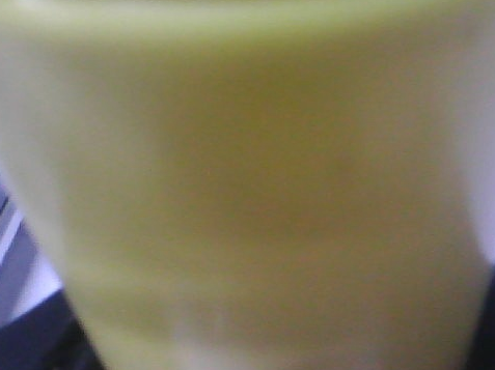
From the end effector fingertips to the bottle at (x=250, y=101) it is 6.0 cm.
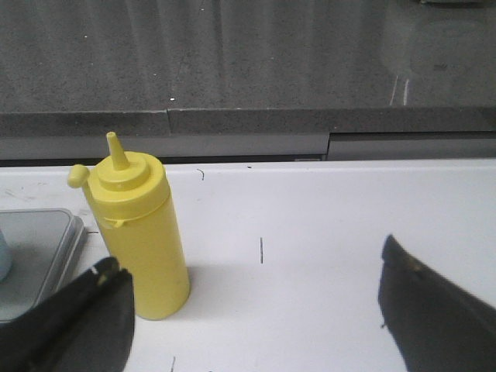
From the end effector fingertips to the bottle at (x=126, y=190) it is 18.8 cm.
